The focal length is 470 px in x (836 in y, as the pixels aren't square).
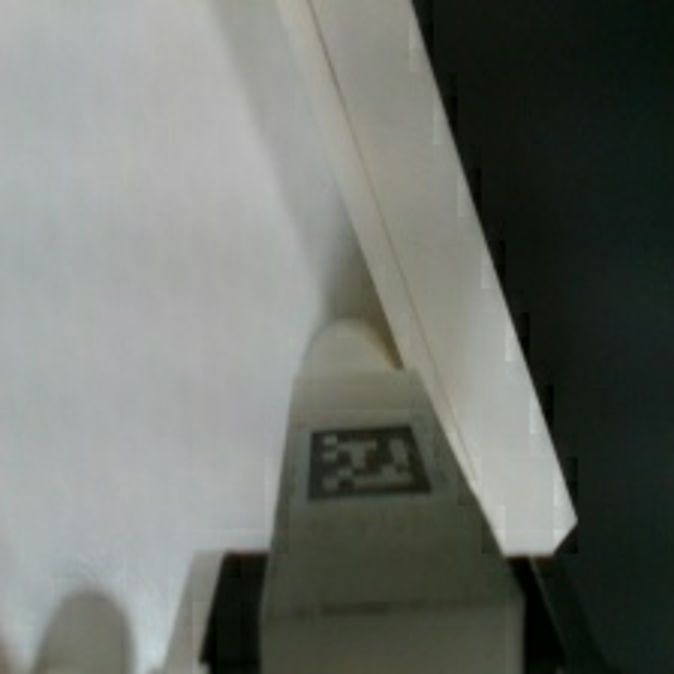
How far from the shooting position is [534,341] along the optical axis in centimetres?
15.5

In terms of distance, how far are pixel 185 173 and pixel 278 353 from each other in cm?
4.1

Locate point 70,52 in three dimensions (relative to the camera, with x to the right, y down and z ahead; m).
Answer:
(-0.076, -0.044, 0.134)

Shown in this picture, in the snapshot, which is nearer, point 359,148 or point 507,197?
point 359,148

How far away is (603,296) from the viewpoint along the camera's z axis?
0.15 meters

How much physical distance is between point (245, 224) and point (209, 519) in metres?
0.06

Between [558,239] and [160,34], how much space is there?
12.4 cm

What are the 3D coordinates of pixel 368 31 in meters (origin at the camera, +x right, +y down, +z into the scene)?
(0.006, -0.040, 0.114)

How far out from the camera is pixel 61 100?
0.14 metres

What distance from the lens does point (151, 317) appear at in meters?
0.14

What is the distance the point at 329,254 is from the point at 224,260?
1.25 inches

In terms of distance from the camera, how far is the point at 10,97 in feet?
0.44

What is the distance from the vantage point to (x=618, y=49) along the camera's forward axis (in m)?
0.14

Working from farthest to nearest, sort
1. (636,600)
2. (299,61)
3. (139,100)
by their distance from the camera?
1. (636,600)
2. (139,100)
3. (299,61)

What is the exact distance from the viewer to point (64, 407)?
0.15 m

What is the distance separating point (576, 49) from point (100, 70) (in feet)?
0.46

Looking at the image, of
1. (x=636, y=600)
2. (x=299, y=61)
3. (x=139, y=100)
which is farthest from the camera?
(x=636, y=600)

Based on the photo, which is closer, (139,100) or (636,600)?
(139,100)

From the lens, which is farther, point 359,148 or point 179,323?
point 179,323

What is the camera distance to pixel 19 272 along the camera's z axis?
5.52 inches

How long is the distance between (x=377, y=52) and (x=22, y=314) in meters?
0.11

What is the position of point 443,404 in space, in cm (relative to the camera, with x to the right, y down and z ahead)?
(2.7, 1.1, 12.7)

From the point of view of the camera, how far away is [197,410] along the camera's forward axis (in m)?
0.15
